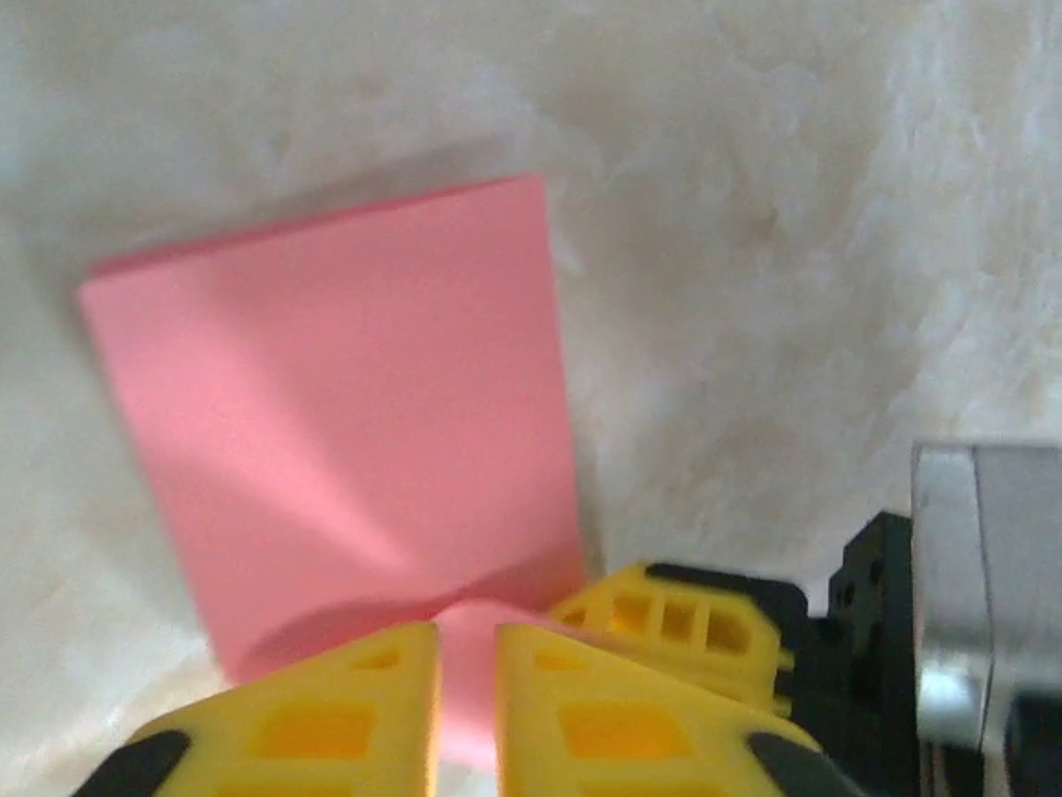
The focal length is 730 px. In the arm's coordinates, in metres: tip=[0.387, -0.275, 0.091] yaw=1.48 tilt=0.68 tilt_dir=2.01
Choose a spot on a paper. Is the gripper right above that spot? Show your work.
Paper: pixel (346, 409)
Where the gripper would land: (266, 517)
Offset right in the picture ~ 0.019 m
Offset up in the picture ~ 0.022 m
Picture right, in the arm's axes = (cos(yaw), sin(yaw)) = (cos(1.48), sin(1.48)) = (0.091, 0.996)
Picture up, in the arm's axes = (-sin(yaw), cos(yaw)) = (-0.996, 0.091)
Move = offset right * picture right + offset up * picture up = 0.019 * (0.091, 0.996) + 0.022 * (-0.996, 0.091) = (-0.020, 0.021) m
Target = tip + move = (0.387, -0.275) + (-0.020, 0.021) = (0.367, -0.254) m
Distance to move = sqrt((-0.020)**2 + 0.021**2) = 0.029 m
Lined up (within 0.02 m)? 0.029 >= 0.02, so no
